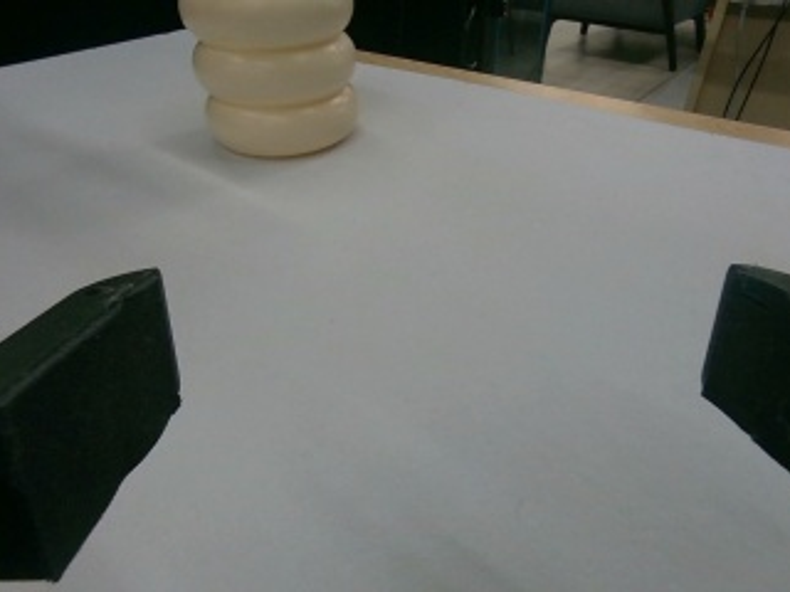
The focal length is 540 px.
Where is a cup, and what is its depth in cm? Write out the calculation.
Position in the image: (277, 75)
Edge pixels: (198, 78), (349, 78)
Size in pixels = 349 - 198 = 151 px
Physical size ~ 9.1 cm
Depth = focal length * physical size / size in pixels = 540 * 9.1 / 151 = 32.5 cm
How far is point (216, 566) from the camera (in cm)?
14.0
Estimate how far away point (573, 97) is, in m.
0.50
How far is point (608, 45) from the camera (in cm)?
331.4
